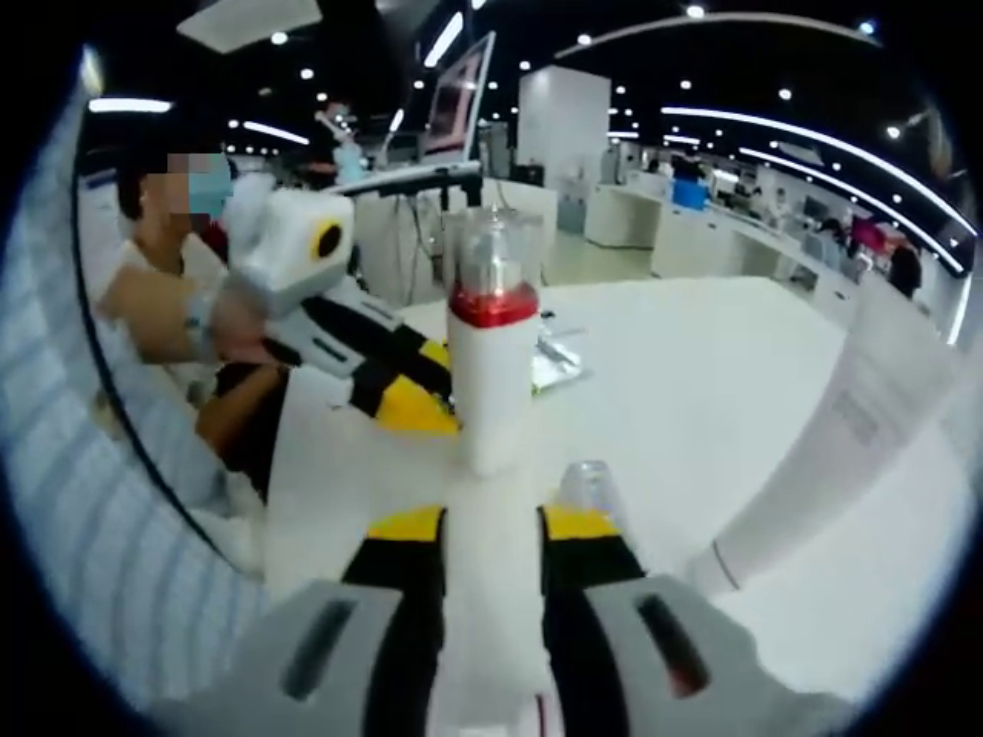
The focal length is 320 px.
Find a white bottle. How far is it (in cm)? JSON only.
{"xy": [493, 306], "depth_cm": 14.2}
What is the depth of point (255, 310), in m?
0.156
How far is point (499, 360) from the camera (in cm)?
15.6
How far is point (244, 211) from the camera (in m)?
0.122
